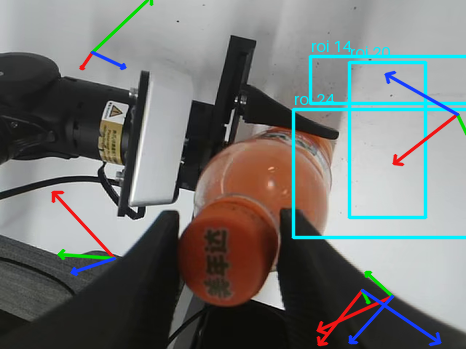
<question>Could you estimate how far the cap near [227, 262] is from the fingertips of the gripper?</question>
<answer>1.8 cm.</answer>
